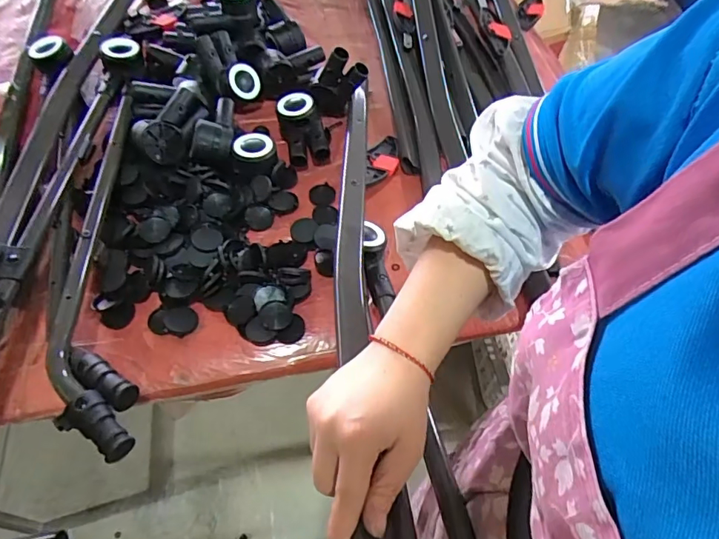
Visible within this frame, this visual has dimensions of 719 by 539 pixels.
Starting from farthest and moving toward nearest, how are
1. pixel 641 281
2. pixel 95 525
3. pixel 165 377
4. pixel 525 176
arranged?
1. pixel 95 525
2. pixel 165 377
3. pixel 525 176
4. pixel 641 281

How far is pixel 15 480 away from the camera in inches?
47.26

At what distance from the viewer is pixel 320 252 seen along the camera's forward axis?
58.9 centimetres

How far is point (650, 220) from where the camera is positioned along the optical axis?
194 millimetres

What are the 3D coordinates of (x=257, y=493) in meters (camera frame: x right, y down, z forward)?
(-0.250, 0.549, 1.221)

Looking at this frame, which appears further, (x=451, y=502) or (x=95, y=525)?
(x=95, y=525)

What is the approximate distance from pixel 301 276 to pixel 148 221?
19.4 centimetres

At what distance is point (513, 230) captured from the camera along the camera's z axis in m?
0.358

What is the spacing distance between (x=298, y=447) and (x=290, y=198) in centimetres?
85.4

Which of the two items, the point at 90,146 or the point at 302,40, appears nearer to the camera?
the point at 90,146

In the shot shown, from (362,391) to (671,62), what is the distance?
0.849 feet

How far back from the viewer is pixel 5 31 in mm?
846

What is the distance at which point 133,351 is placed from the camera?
52.5 centimetres

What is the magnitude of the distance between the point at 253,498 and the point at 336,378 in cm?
100.0

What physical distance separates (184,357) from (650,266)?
45.1 centimetres

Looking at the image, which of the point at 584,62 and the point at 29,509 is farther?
the point at 584,62

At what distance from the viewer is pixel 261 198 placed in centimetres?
62.4

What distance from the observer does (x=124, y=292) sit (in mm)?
561

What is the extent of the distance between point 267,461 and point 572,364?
1.200 m

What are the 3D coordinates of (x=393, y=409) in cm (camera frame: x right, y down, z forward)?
(2.3, 9.3, 33.1)

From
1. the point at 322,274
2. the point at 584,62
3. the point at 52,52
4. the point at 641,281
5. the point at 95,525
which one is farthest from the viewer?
the point at 584,62

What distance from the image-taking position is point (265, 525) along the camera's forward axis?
3.870 ft

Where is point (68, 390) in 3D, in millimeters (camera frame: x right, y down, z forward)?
(-255, 106, 438)
